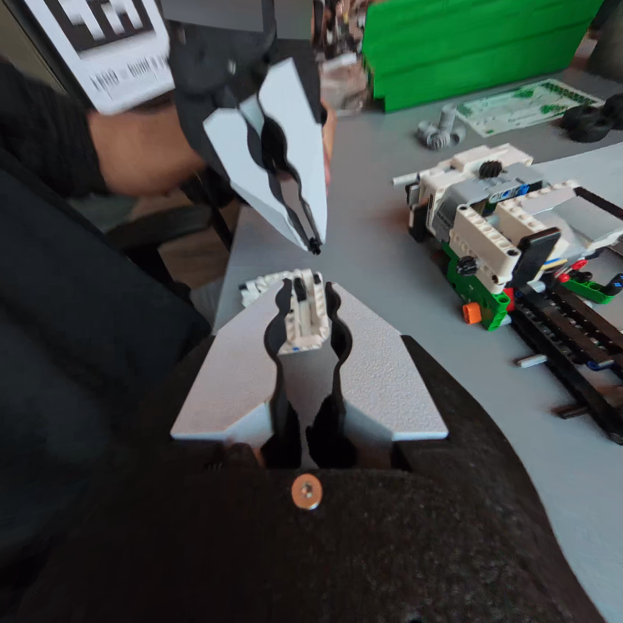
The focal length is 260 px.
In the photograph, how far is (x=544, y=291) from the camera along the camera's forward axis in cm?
17.7

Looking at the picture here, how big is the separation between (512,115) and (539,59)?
0.415 ft

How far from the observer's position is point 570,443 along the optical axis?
0.140 metres

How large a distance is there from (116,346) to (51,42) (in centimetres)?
46.5

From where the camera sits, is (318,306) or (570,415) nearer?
(570,415)

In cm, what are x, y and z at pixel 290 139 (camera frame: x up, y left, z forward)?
(9.9, 1.2, 15.1)

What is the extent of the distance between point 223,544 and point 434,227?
0.752 feet

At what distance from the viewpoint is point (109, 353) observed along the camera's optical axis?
0.266 metres

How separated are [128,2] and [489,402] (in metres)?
0.743

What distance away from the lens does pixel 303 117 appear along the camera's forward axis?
14.9 cm

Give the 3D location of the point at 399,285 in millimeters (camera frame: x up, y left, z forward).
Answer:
(23, -77, 227)

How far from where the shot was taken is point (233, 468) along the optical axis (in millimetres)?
56

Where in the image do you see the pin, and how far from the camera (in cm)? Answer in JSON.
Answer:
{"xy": [316, 249], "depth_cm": 16.1}

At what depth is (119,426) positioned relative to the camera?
26.3cm

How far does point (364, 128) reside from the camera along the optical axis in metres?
0.423

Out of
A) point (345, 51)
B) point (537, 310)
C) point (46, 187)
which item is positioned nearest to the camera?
point (537, 310)

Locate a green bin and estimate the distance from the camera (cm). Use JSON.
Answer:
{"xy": [472, 50], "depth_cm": 37.0}

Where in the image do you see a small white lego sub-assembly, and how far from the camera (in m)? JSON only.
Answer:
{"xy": [308, 320], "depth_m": 0.213}

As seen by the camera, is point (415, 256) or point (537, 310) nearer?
point (537, 310)

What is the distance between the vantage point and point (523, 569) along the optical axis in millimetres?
41
